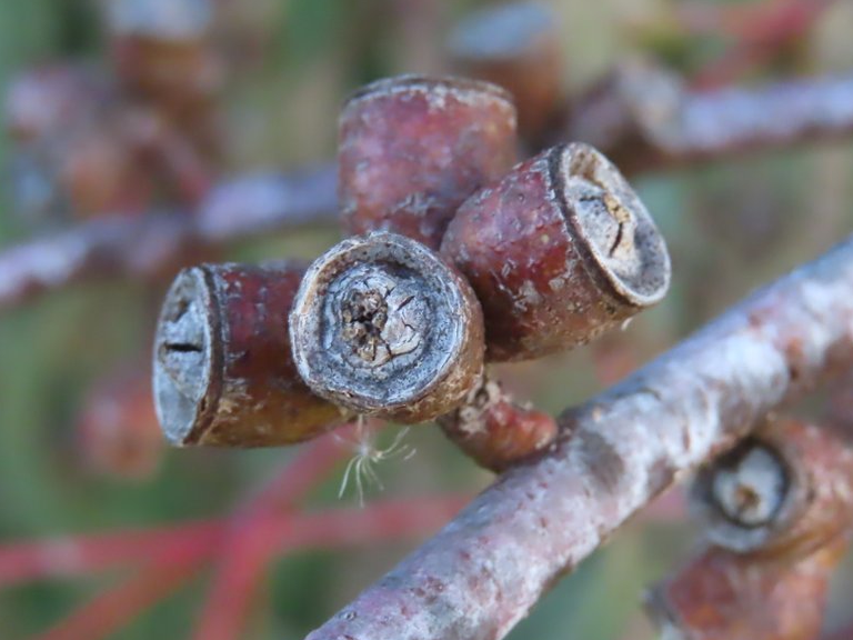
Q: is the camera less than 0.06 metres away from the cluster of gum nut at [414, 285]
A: no
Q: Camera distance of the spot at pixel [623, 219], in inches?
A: 3.4 inches
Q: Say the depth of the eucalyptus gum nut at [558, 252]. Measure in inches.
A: 3.3 inches
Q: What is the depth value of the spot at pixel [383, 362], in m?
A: 0.084 metres
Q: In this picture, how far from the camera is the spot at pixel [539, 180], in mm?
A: 86 millimetres
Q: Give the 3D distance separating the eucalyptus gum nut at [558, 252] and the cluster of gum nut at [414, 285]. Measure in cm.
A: 0.6 centimetres
